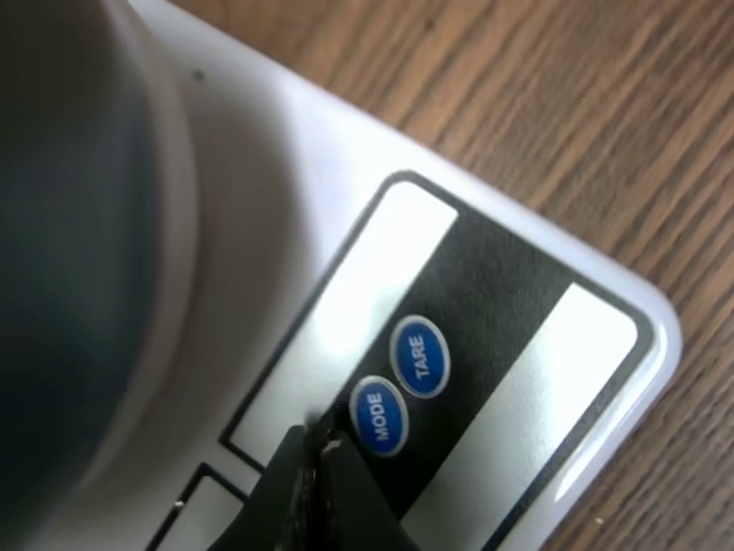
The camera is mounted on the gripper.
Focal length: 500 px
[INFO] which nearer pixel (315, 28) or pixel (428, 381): pixel (428, 381)
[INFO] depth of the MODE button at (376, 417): 98mm
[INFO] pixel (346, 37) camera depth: 125mm
